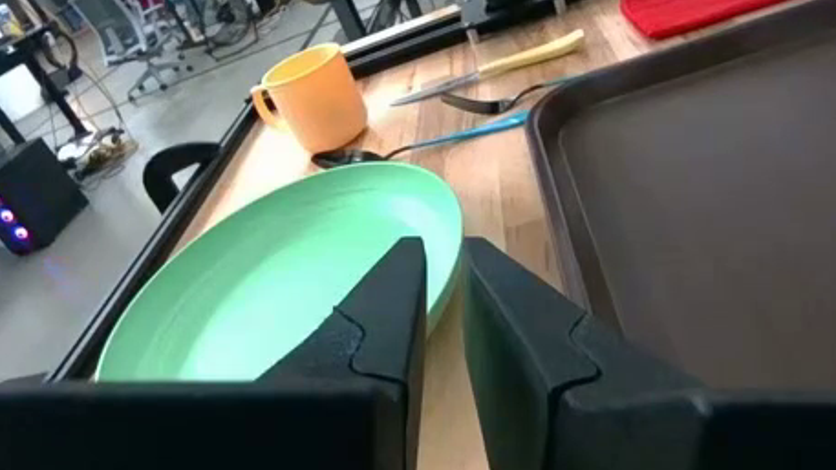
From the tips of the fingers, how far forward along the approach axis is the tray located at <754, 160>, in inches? It's 9.4 in.
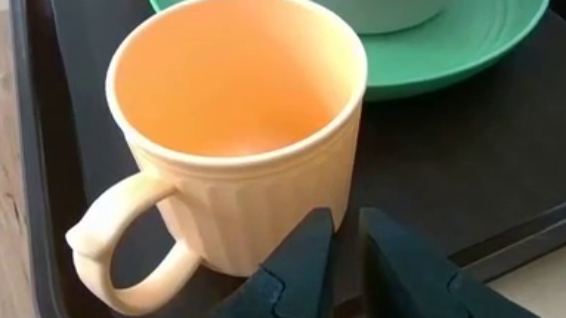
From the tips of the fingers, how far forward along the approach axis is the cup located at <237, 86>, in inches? It's 4.4 in.
